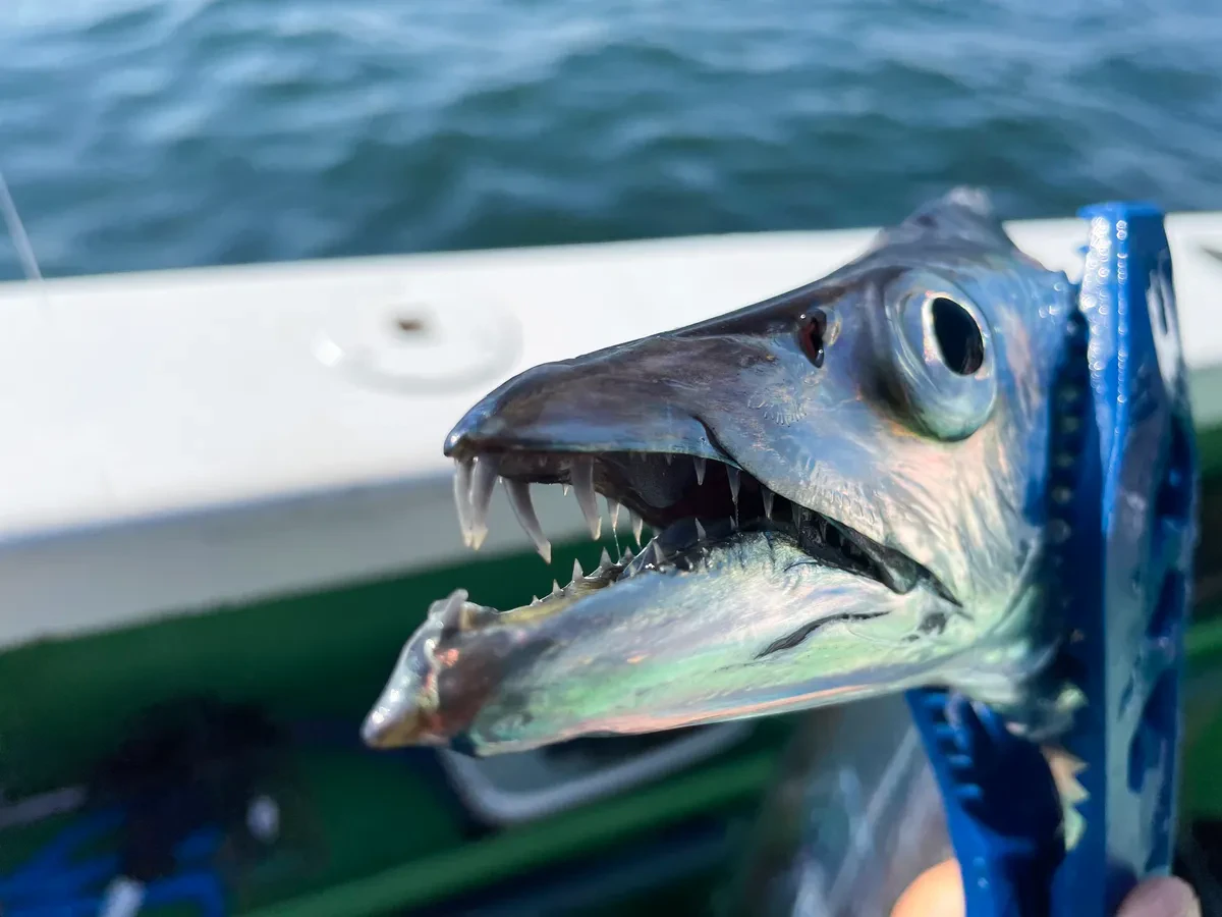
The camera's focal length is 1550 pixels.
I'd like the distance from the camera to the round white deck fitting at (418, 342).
0.765 meters
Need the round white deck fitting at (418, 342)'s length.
0.100 meters
